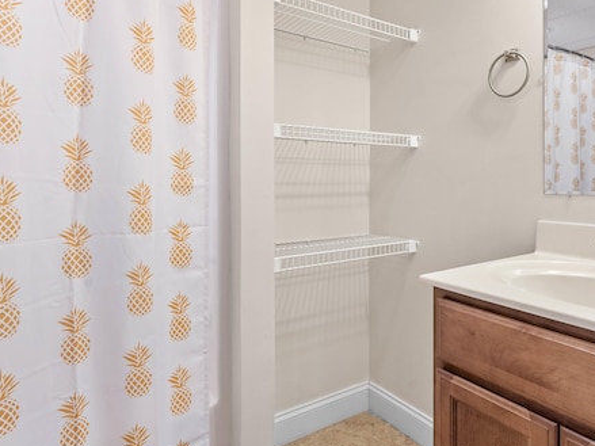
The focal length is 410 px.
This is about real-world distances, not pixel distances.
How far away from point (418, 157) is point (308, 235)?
613 millimetres

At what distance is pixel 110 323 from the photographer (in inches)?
45.4

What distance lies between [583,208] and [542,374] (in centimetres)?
67

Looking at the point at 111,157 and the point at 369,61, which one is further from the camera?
the point at 369,61

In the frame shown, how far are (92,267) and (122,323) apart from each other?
0.17m

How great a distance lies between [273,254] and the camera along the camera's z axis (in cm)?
140

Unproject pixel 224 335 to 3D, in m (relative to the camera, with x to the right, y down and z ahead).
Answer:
(-0.24, 0.38, 1.41)

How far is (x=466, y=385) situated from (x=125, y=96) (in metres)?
1.17

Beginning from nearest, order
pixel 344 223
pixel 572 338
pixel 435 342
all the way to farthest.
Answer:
pixel 572 338, pixel 435 342, pixel 344 223

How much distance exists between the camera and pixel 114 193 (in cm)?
113

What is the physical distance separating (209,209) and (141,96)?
1.29 ft

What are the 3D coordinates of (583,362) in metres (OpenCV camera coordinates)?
(0.56, 0.27, 0.75)

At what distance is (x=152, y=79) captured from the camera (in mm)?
1167

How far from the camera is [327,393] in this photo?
200 cm

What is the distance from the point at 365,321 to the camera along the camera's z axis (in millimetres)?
2107

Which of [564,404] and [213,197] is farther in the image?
[213,197]

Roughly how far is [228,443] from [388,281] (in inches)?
39.2

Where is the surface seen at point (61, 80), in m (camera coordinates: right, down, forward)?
(-0.58, -0.36, 1.05)

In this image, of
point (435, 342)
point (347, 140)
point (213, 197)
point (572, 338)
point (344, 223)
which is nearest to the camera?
point (572, 338)

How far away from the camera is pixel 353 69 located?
1971 mm

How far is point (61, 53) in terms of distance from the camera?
105 centimetres

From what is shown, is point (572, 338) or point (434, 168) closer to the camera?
point (572, 338)

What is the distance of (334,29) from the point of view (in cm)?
183
